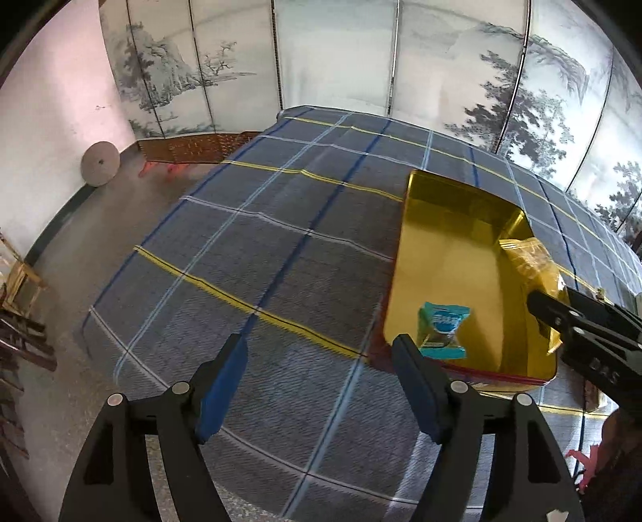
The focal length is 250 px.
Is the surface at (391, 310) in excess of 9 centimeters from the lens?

yes

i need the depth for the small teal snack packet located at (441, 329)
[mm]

That's 180 millimeters.

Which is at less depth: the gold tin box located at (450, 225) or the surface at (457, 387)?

The surface at (457, 387) is closest.

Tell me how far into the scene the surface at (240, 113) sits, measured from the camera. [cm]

Around 106.1 centimeters.

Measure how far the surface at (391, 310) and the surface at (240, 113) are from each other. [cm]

About 130.7 centimeters.

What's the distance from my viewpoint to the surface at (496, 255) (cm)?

It's roughly 25.8 centimeters from the lens.

